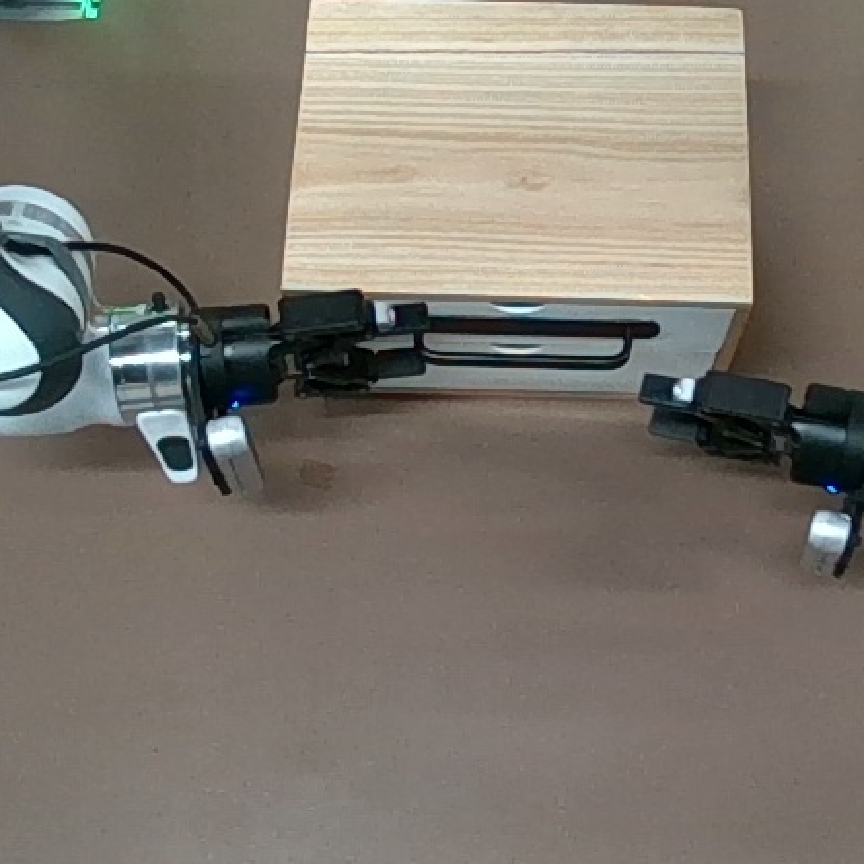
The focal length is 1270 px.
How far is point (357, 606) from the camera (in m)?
1.073
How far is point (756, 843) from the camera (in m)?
1.010
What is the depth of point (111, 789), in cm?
102.6
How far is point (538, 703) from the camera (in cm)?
104.6
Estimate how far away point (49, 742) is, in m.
1.035
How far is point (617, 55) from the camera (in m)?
0.995
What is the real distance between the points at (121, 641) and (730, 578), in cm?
51.7
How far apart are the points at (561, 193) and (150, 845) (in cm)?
60.4
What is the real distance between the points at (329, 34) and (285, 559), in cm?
43.3
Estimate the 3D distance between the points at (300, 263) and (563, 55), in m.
0.267
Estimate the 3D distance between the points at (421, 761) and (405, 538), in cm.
18.8
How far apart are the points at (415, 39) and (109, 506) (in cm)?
47.4
